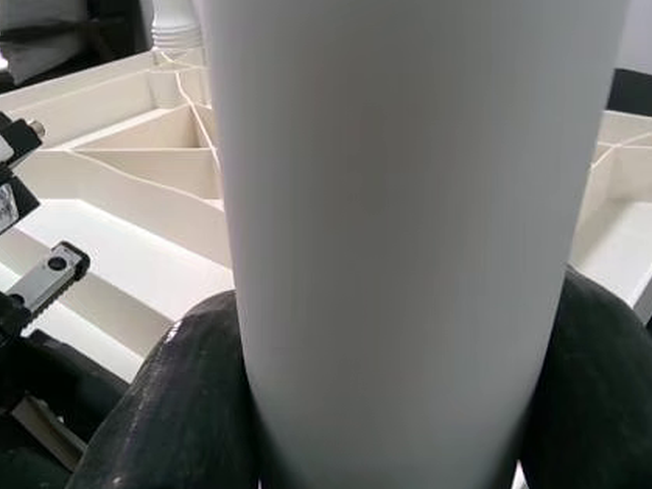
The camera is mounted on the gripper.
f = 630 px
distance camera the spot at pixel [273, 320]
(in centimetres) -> approx. 6.1 centimetres
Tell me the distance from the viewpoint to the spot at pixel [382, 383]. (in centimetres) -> approx. 5.9 centimetres
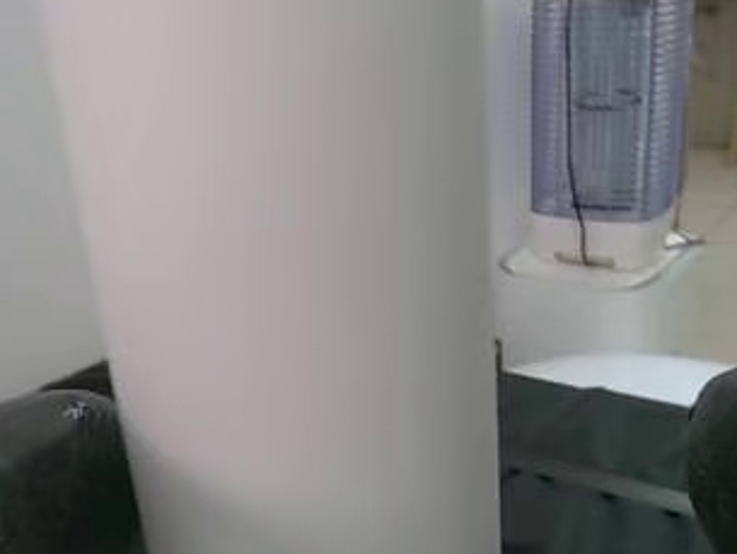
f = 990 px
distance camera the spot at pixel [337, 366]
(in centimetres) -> approx. 7.9 centimetres
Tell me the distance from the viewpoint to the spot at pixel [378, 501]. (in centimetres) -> approx. 8.3 centimetres
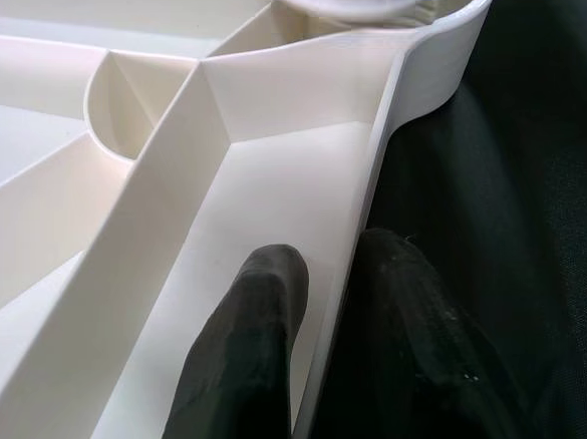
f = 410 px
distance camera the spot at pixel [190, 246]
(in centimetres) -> approx. 13.9 centimetres
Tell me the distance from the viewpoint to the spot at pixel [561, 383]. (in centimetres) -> approx. 9.6 centimetres
